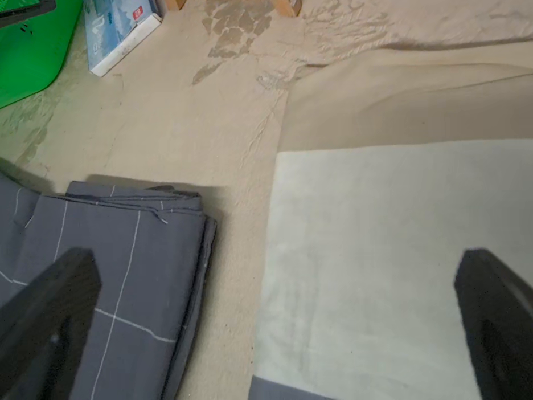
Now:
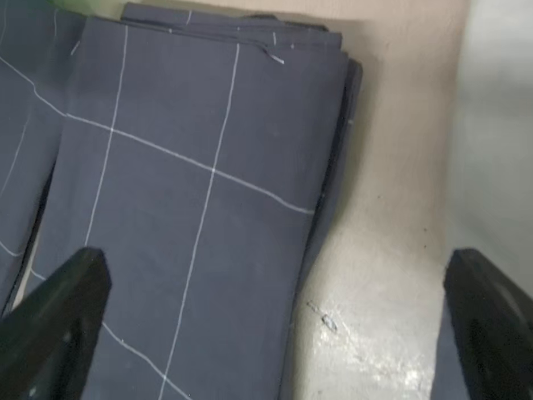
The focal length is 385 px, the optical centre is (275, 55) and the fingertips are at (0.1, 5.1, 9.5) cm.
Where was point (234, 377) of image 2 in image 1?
out of view
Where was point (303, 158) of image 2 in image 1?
[169, 297]
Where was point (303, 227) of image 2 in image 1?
[167, 354]
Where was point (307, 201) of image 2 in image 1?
[170, 332]
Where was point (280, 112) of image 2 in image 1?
[160, 262]
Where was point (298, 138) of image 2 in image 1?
[169, 281]
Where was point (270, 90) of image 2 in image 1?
[157, 245]
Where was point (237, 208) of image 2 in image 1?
[127, 347]
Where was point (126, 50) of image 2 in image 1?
[64, 222]
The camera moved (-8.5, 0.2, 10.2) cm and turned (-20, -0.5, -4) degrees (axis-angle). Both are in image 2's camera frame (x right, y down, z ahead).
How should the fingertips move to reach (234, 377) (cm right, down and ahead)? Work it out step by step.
Match in image 1: out of view, so can't triangulate
Depth ~ 18.7 cm
Right of the camera ~ -2.0 cm
Down from the camera ~ 14.7 cm
Offset = (right, down, depth) - fingertips = (-2.0, 14.7, 18.7) - (0.1, 5.1, 9.5) = (-2.1, 9.6, 9.2) cm
Between the fingers? no
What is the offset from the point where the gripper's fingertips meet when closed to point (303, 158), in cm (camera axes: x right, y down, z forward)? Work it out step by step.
Match in image 1: (169, 297)
Lens distortion: small
Corrected for the turn = (169, 297) rotated by (20, 0.5, 4) degrees = (176, 131)
Disparity in x = 176 - 303 = -127 px
Pixels from centre = 176 - 275 = -99 px
Depth = (focal length * move right - pixels from centre * move ahead) / disparity = (385 * (-8.5) - (-99) * 10.2) / (-127) = (-3272.5 - (-1009.8)) / (-127) = -2262.7 / (-127) = 17.8 cm
Right of the camera ~ 1.3 cm
Down from the camera ~ 4.4 cm
Offset = (right, down, depth) - fingertips = (1.3, 4.4, 17.8) - (0.1, 5.1, 9.5) = (1.2, -0.7, 8.3) cm
Between the fingers? no
